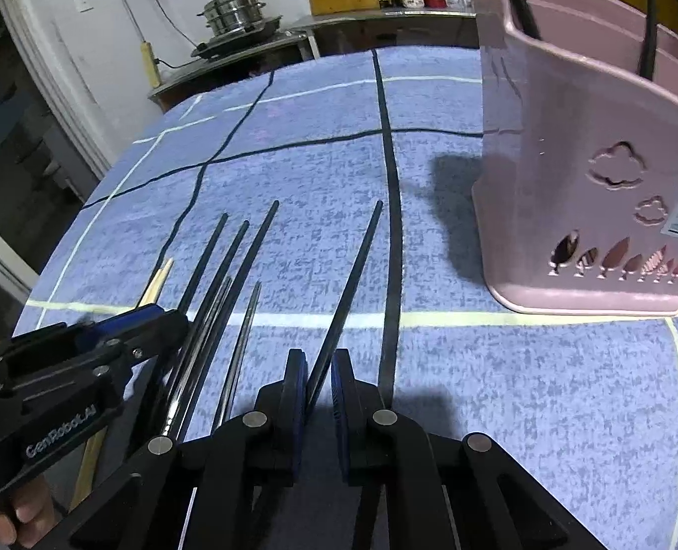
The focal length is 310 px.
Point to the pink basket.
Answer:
[606, 188]

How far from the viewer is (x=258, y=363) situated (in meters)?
0.132

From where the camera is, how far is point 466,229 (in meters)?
0.153

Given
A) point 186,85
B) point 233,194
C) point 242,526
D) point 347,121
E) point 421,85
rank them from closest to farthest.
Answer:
point 242,526 < point 233,194 < point 347,121 < point 421,85 < point 186,85

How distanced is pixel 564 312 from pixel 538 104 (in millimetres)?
95

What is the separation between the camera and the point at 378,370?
12.0cm

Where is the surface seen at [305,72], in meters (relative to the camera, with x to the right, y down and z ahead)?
(-0.044, -0.305, 0.385)

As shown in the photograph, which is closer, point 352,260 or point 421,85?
point 352,260

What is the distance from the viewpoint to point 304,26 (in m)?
0.817

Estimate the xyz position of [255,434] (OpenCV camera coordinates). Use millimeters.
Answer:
(-21, 41, 68)

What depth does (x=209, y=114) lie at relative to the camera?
0.368 metres

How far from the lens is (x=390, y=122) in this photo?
232 millimetres

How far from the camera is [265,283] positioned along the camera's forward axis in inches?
6.29

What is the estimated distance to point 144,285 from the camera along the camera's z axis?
183 mm

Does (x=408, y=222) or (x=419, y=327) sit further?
(x=408, y=222)

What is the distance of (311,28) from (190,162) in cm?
94.0

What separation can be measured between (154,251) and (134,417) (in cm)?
12.6

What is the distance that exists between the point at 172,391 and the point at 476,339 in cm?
14.5
